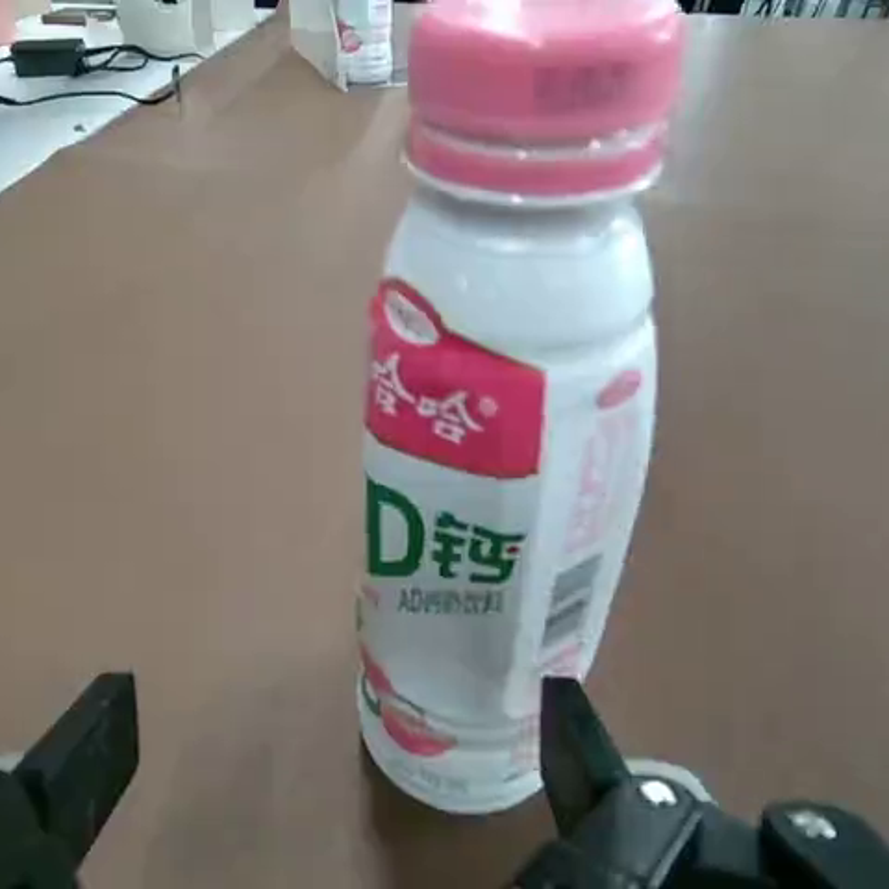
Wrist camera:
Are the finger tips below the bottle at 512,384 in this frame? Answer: yes
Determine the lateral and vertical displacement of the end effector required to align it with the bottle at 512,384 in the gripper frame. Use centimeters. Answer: right by 3.0 centimetres and up by 6.7 centimetres
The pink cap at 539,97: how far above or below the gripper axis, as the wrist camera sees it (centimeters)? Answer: up by 10.5 centimetres
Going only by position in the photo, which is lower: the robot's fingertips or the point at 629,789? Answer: the point at 629,789
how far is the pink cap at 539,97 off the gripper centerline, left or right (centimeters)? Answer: right by 3.0 centimetres
